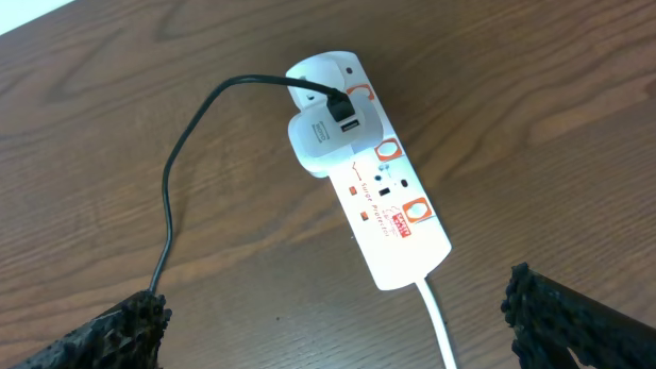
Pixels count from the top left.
Given the spot at (x=177, y=229) and the socket at (x=392, y=219), return the one farther from the camera.
The spot at (x=177, y=229).
Given the spot at (x=406, y=84) and the spot at (x=53, y=17), return the one farther from the camera.
The spot at (x=53, y=17).
Given the spot at (x=223, y=160) and the spot at (x=360, y=235), return the one farther from the camera.
The spot at (x=223, y=160).
